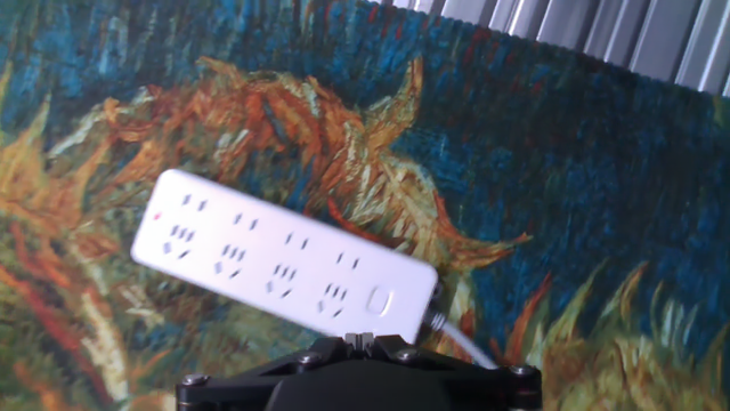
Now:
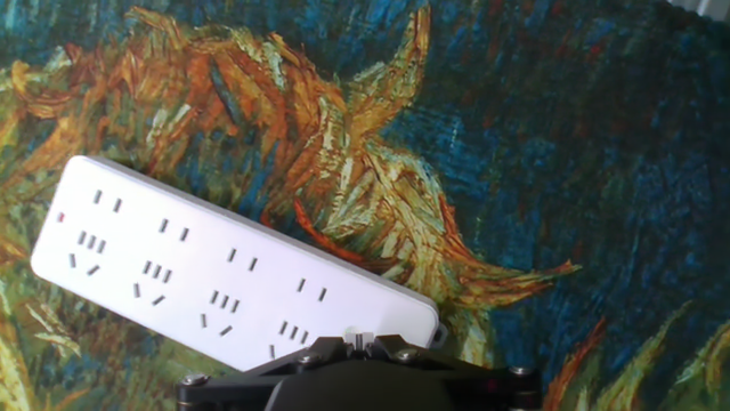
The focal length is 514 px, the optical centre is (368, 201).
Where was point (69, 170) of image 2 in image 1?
[162, 180]
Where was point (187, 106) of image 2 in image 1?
[245, 131]
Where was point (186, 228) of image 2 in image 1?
[254, 220]
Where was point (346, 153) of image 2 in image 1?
[365, 162]
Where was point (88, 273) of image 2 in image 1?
[179, 257]
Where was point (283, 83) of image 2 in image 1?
[317, 113]
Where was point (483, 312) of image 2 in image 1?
[466, 272]
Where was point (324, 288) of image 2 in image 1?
[357, 259]
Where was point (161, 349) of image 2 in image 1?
[229, 314]
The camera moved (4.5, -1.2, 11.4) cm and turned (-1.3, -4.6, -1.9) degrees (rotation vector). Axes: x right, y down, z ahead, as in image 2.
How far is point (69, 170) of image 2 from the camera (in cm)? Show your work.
Same point in image 1: (162, 180)
Lens distortion: small
Corrected for the turn = (162, 180) rotated by (1.3, 4.6, 1.9) degrees = (209, 163)
Parallax in x = 209 - 69 = 140 px
Pixels from centre = 209 - 368 = -159 px
Depth = (focal length * move right - pixels from centre * move ahead) / parallax = (514 * 4.5 - (-159) * 11.4) / 140 = (2313 - (-1812.6)) / 140 = 4125.6 / 140 = 29.5 cm
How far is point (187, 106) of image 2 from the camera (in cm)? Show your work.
Same point in image 1: (245, 131)
Lens distortion: small
Corrected for the turn = (245, 131) rotated by (1.3, 4.6, 1.9) degrees = (290, 117)
Parallax in x = 290 - 187 = 103 px
Pixels from centre = 290 - 368 = -78 px
Depth = (focal length * move right - pixels from centre * move ahead) / parallax = (514 * 4.5 - (-78) * 11.4) / 103 = (2313 - (-889.2)) / 103 = 3202.2 / 103 = 31.1 cm
